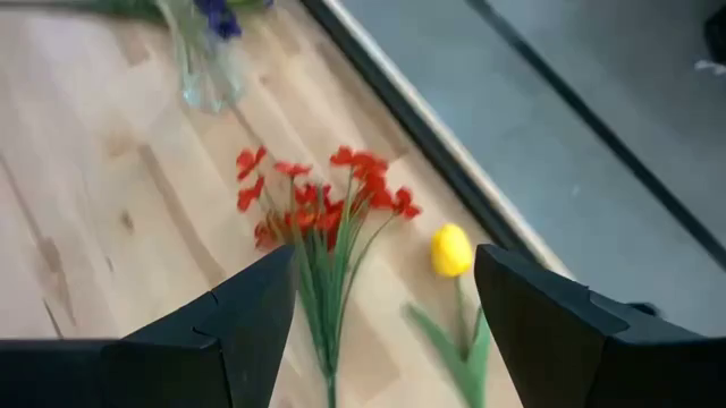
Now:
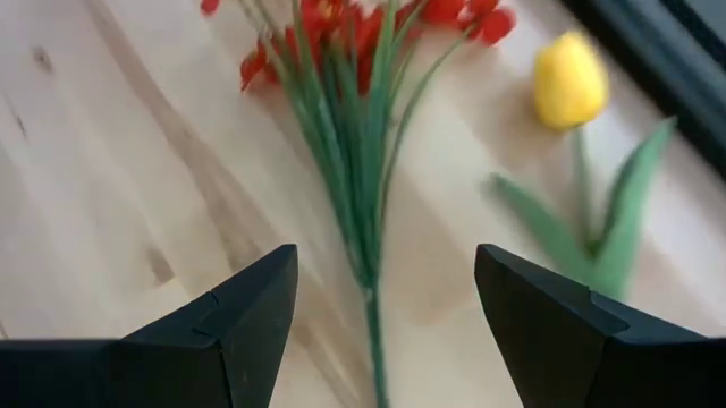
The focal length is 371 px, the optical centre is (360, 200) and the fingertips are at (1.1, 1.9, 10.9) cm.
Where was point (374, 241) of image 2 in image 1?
[334, 346]
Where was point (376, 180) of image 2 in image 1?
[337, 304]
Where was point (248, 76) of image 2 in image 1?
[260, 237]
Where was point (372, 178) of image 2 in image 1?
[334, 301]
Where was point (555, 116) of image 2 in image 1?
[442, 271]
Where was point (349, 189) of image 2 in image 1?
[319, 308]
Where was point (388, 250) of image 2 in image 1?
[342, 355]
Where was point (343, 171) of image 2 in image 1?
[315, 294]
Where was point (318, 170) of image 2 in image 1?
[300, 299]
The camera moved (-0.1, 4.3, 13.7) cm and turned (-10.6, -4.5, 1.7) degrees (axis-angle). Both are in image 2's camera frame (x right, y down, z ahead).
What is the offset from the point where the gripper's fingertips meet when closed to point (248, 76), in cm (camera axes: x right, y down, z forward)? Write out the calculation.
Match in image 1: (260, 237)
Lens distortion: small
Corrected for the turn = (260, 237) rotated by (10.6, 4.5, -1.7) degrees = (291, 171)
Parallax in y = 171 - 76 = 95 px
Pixels from centre = 171 - 200 = -29 px
Depth = (focal length * move down - pixels from centre * move ahead) / parallax = (371 * 4.3 - (-29) * 13.7) / 95 = (1595.3 - (-397.3)) / 95 = 1992.6 / 95 = 21.0 cm
Right of the camera = (x - centre x) * depth / focal length = (248 - 360) * 21.0 / 371 = -6.3 cm
Down from the camera = (y - centre y) * depth / focal length = (76 - 200) * 21.0 / 371 = -7.0 cm
From the fingertips = (right, down, depth) - fingertips = (-6.3, -7.0, 21.0) - (1.1, 1.9, 10.9) = (-7.4, -8.9, 10.1) cm
If I closed now, would that point be between the fingertips? no
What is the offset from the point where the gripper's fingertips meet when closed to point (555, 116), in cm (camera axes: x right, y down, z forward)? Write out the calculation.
Match in image 1: (442, 271)
Lens distortion: small
Corrected for the turn = (442, 271) rotated by (10.6, 4.5, -1.7) degrees = (473, 199)
Parallax in y = 199 - 116 = 83 px
Pixels from centre = 199 - 200 = -1 px
Depth = (focal length * move down - pixels from centre * move ahead) / parallax = (371 * 4.3 - (-1) * 13.7) / 83 = (1595.3 - (-13.7)) / 83 = 1609 / 83 = 19.4 cm
Right of the camera = (x - centre x) * depth / focal length = (555 - 360) * 19.4 / 371 = 10.2 cm
Down from the camera = (y - centre y) * depth / focal length = (116 - 200) * 19.4 / 371 = -4.4 cm
From the fingertips = (right, down, depth) - fingertips = (10.2, -4.4, 19.4) - (1.1, 1.9, 10.9) = (9.1, -6.3, 8.5) cm
If I closed now, would that point be between the fingertips? no
